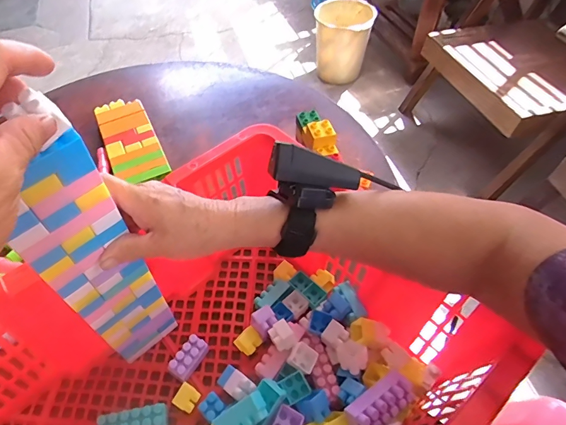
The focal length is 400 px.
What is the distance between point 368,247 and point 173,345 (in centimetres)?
28.5

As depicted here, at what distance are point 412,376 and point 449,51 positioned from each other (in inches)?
44.56

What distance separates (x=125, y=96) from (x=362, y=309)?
0.611 m

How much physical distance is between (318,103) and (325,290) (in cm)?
37.3

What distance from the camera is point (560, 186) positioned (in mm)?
996

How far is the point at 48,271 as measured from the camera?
10.92 inches

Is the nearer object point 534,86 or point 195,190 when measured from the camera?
point 195,190

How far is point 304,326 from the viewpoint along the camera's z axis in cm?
47.0

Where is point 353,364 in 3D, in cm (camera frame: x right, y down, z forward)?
(7.1, 15.6, 42.6)

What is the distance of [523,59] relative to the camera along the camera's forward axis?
50.33 inches

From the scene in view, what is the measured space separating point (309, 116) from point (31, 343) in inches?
17.84

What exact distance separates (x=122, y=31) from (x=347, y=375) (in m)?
2.129

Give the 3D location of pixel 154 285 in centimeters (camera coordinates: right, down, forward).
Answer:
(-13.3, 7.4, 39.9)

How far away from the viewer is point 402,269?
1.088 feet

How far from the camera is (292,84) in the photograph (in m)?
0.777

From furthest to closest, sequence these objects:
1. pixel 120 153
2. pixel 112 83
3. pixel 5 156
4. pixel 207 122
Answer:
1. pixel 112 83
2. pixel 207 122
3. pixel 120 153
4. pixel 5 156

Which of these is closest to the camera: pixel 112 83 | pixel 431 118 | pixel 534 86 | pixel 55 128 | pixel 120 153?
pixel 55 128

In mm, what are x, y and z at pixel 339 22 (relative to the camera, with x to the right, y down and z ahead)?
(227, -770, 1588)

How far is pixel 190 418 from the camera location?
426mm

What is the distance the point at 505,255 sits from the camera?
1.011 feet

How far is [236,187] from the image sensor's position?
49.9cm

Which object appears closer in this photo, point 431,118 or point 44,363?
point 44,363
